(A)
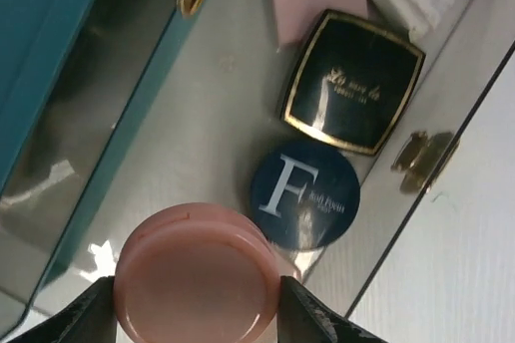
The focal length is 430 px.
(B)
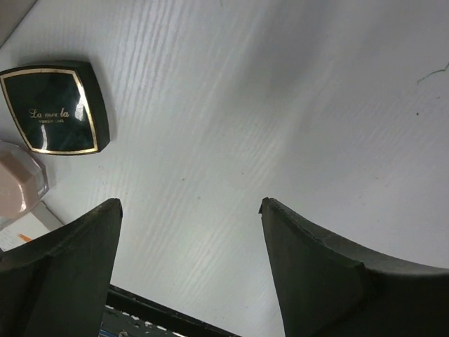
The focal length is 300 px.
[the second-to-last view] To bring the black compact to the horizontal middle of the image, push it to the left.
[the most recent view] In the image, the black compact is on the left.
